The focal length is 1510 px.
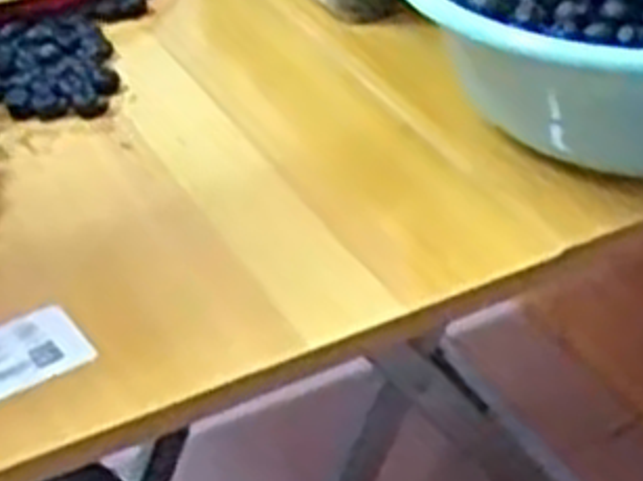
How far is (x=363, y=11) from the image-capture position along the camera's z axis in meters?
0.924

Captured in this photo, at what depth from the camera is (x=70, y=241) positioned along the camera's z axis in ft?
2.515

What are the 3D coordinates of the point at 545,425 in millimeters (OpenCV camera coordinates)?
(207, 171, 1390)

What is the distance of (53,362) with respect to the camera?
0.670 metres

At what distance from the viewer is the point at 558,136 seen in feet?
2.568

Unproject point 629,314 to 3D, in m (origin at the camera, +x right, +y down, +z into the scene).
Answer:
(0.271, 0.065, 1.323)

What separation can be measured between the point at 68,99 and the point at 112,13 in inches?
4.45

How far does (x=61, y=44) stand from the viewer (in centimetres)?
90.7

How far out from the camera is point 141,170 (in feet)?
2.603

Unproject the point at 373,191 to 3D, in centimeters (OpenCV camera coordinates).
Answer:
(3.0, -2.8, 86.2)

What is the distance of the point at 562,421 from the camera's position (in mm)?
1378

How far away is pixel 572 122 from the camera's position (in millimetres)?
769

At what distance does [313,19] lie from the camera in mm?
944
